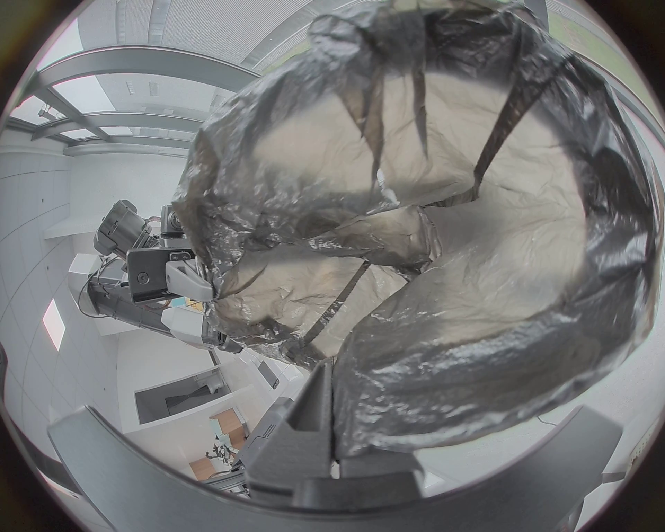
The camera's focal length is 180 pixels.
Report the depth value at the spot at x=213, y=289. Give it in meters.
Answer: about 0.115 meters
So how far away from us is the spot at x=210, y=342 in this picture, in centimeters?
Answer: about 41.6 centimeters
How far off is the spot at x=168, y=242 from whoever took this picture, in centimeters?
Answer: about 13.5 centimeters
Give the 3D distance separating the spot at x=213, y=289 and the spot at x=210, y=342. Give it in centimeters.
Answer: about 43.6 centimeters
